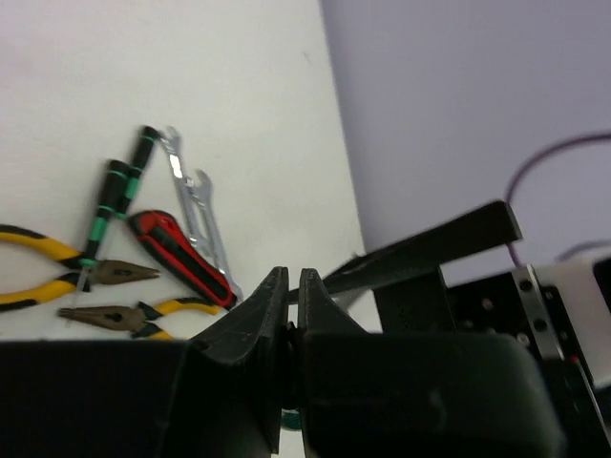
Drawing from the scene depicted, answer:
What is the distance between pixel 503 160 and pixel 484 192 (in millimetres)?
67

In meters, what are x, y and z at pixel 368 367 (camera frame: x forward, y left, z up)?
(0.033, -0.005, -0.012)

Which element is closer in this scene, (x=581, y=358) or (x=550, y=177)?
(x=581, y=358)

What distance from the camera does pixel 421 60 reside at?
73.0 cm

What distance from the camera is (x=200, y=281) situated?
392 millimetres

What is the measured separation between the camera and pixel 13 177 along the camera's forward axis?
26.8 centimetres

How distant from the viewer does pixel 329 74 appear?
0.756 meters

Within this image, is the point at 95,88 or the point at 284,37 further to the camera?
the point at 284,37

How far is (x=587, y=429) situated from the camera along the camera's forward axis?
16.0 centimetres

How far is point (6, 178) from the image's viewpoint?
264 millimetres

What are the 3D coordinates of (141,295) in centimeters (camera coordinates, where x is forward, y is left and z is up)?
(34.7, 15.5, -5.7)

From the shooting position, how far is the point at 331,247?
69.1cm

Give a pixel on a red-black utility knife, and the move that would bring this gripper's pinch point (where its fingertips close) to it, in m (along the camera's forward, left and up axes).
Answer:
(182, 250), offset (0.221, 0.118, 0.000)

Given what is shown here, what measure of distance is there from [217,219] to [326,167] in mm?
319

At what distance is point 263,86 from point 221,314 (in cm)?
33.5

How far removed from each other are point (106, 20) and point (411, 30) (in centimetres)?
58.5

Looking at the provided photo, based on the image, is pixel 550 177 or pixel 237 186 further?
pixel 550 177

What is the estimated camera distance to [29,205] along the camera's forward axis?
0.900 ft
